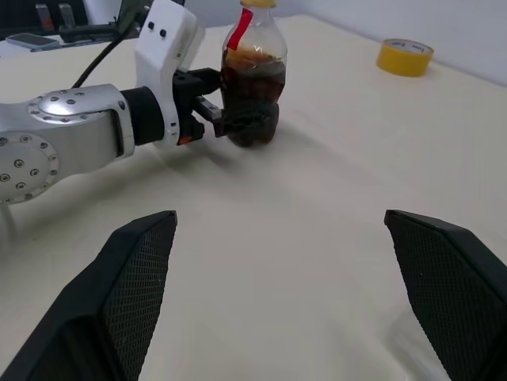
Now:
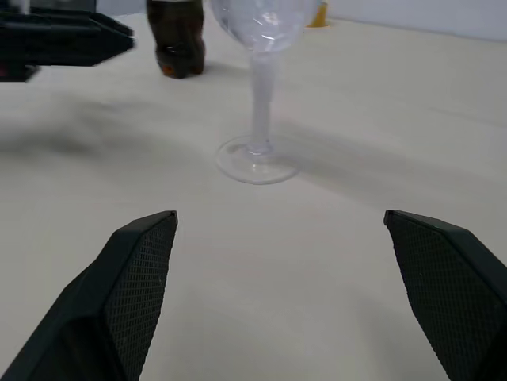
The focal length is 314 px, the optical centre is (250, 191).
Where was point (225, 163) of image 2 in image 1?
[283, 304]
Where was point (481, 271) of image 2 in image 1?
on the gripper
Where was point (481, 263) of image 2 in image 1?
on the gripper
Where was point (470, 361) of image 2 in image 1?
on the gripper
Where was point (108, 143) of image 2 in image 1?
hidden
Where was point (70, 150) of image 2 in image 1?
hidden
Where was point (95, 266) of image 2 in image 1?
on the gripper
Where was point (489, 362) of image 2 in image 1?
on the gripper
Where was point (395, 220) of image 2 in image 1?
on the gripper
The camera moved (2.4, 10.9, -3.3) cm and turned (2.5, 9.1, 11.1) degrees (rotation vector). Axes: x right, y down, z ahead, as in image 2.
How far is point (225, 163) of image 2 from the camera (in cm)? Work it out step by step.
Same point in image 1: (283, 304)
Lens distortion: small
Corrected for the turn = (283, 304) rotated by (-2.5, -9.1, -11.1) degrees = (256, 315)
Disparity in y = 315 − 163 = 152 px
Pixels from centre = 315 − 191 = 124 px
Depth = (focal length × move down − pixels from centre × move ahead) ÷ disparity = (314 × 10.9 − 124 × (-3.3)) ÷ 152 = (3422.6 − (-409.2)) ÷ 152 = 3831.8 ÷ 152 = 25.2 cm
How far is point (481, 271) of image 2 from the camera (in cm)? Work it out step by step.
Same point in image 1: it moves with the camera, so can't triangulate
Depth ≈ 6.2 cm
